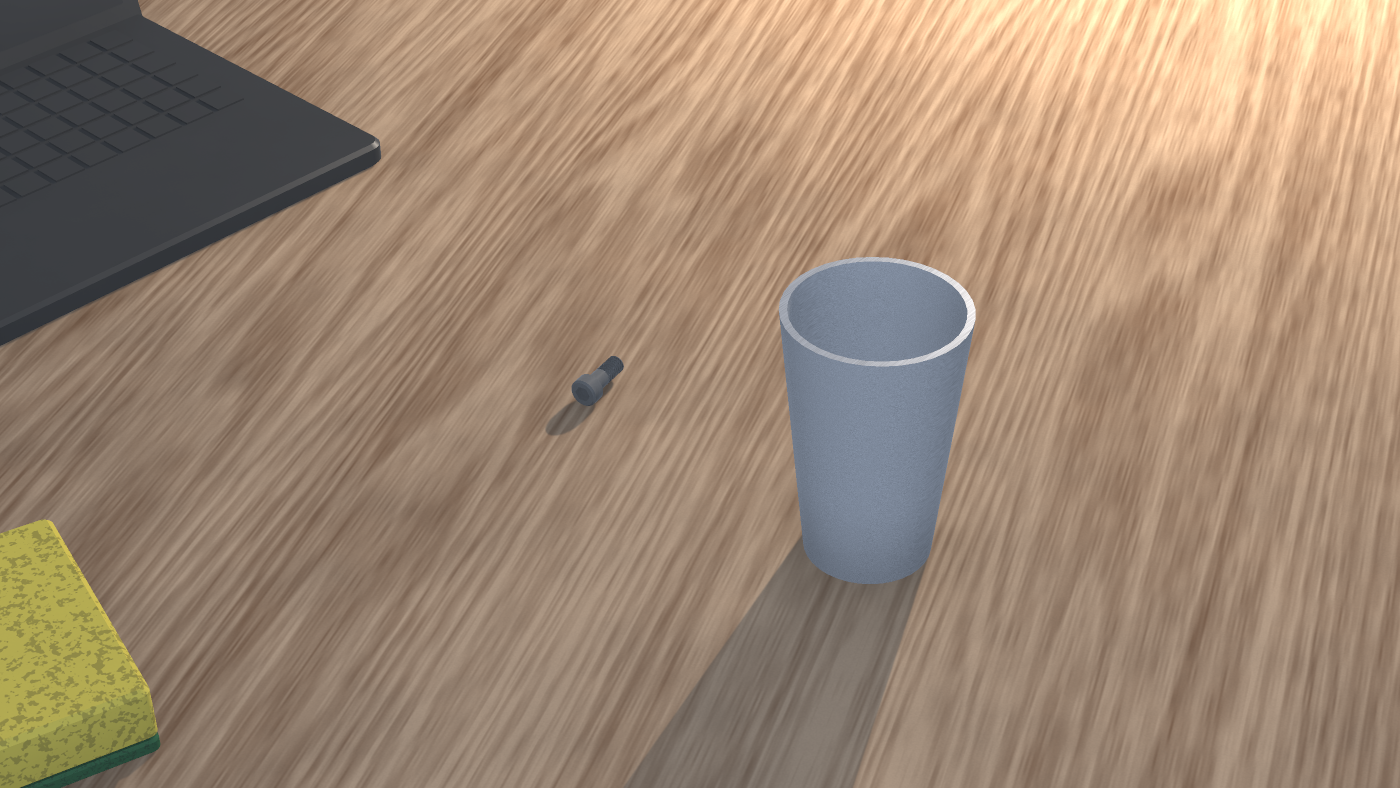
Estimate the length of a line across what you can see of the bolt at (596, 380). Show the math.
Actual span ≈ 2.6 cm
Endpoints: (577, 400), (618, 358)
Span in pixels = √((618 − 577)² + (400 − 358)²) = 59 px
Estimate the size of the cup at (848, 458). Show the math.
Actual span ≈ 12.2 cm
Endpoints: (826, 573), (887, 258)
Span in pixels = √((887 − 826)² + (573 − 258)²) = 321 px
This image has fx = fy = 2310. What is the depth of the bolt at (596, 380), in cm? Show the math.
Distance = focal length × actual span ÷ span in pixels = 2310 × 2.6 ÷ 59 = 101.8 cm
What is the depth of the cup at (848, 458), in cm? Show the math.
Distance = focal length × actual span ÷ span in pixels = 2310 × 12.2 ÷ 321 = 87.8 cm
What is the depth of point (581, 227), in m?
1.087
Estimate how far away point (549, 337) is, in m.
1.013
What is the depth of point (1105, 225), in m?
1.084
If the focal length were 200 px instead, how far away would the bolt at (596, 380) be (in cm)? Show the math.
Distance = focal length × actual span ÷ span in pixels = 200 × 2.6 ÷ 59 = 8.8 cm
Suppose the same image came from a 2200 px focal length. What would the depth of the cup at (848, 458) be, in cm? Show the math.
Distance = focal length × actual span ÷ span in pixels = 2200 × 12.2 ÷ 321 = 83.6 cm
